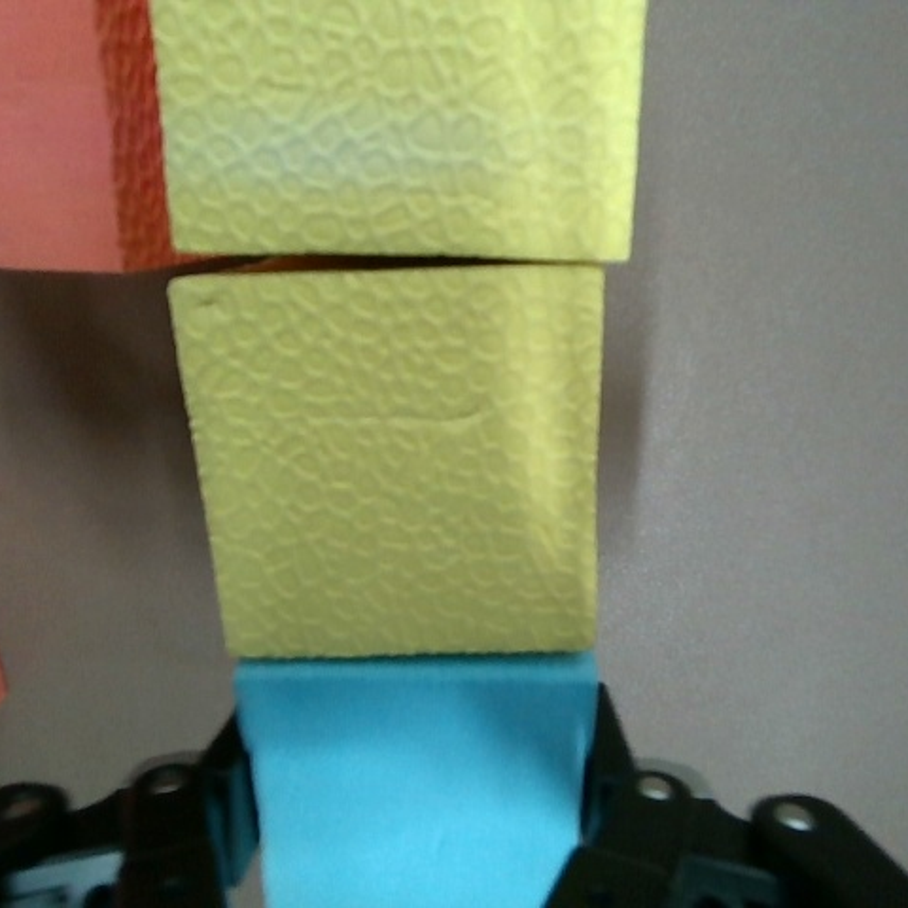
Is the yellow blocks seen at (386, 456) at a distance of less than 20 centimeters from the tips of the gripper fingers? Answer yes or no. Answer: yes
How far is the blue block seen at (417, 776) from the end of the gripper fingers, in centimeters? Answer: That's about 3.9 centimeters.
